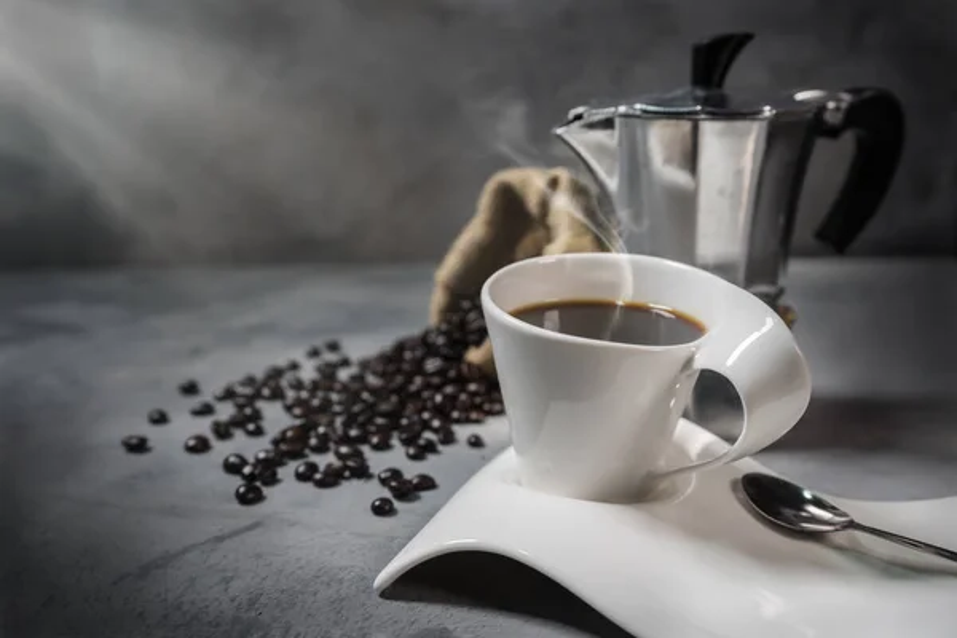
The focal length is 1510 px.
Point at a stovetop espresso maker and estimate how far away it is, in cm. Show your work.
Pixel: (734, 168)
Opposite edges: (590, 171), (897, 161)
Apparent size = sqrt((897 - 590)^2 + (171 - 161)^2) = 307 px
True size ≈ 14.1 cm
Distance = focal length * true size / apparent size = 1510 * 14.1 / 307 = 69.4 cm
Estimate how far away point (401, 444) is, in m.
0.714
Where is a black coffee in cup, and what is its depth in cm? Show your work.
Pixel: (613, 321)
Opposite edges: (512, 311), (705, 329)
Apparent size = sqrt((705 - 512)^2 + (329 - 311)^2) = 194 px
True size ≈ 7.8 cm
Distance = focal length * true size / apparent size = 1510 * 7.8 / 194 = 60.7 cm
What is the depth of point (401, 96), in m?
0.986
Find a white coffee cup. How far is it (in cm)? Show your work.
Pixel: (632, 385)
Opposite edges: (501, 375), (804, 366)
Apparent size = sqrt((804 - 501)^2 + (375 - 366)^2) = 303 px
True size ≈ 11.4 cm
Distance = focal length * true size / apparent size = 1510 * 11.4 / 303 = 56.8 cm
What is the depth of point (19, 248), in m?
1.020
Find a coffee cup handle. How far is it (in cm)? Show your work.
Pixel: (755, 375)
Opposite edges: (750, 455), (758, 299)
Apparent size = sqrt((758 - 750)^2 + (455 - 299)^2) = 156 px
True size ≈ 5.6 cm
Distance = focal length * true size / apparent size = 1510 * 5.6 / 156 = 54.2 cm
